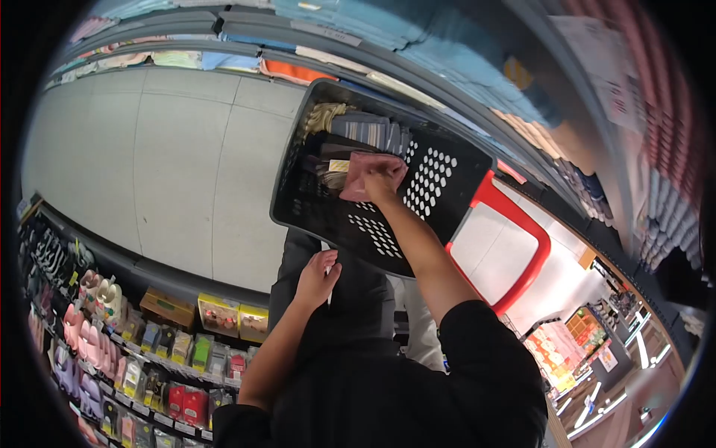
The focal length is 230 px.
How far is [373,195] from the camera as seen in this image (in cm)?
57.9

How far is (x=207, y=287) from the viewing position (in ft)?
4.689

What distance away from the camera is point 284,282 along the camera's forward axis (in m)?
0.571

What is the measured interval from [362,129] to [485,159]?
42.1cm

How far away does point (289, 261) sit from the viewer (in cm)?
67.3

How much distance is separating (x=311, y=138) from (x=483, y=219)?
1261 mm

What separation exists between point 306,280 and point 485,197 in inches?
16.99

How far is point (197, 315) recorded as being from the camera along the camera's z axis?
1.214 meters

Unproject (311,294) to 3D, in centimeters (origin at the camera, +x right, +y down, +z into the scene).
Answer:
(-10.5, 12.2, 41.1)

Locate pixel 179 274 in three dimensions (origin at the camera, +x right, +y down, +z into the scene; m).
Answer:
(-1.435, 0.344, 1.297)

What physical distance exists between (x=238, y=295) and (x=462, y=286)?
1.795 metres

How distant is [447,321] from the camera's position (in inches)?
11.39

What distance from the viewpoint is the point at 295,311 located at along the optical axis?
0.388 meters

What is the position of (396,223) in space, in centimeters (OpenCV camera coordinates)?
(6.2, -1.2, 48.3)

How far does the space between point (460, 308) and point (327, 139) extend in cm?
66.3

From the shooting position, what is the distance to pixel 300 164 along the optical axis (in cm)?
84.0

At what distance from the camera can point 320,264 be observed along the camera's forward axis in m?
0.451

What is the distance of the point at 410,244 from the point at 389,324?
11.22 inches
